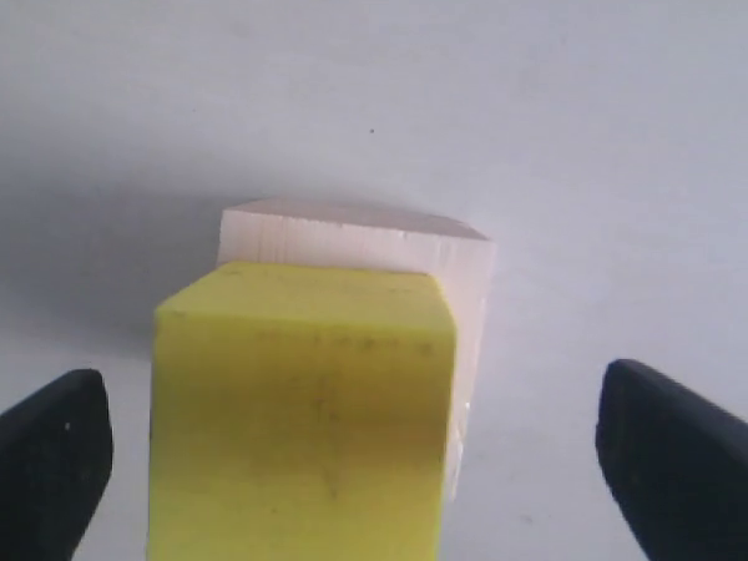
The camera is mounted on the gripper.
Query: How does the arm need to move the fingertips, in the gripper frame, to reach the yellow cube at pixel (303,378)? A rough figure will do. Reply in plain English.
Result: 0.01 m to the left, 0.00 m up and 0.00 m forward to reach the yellow cube at pixel (303,378).
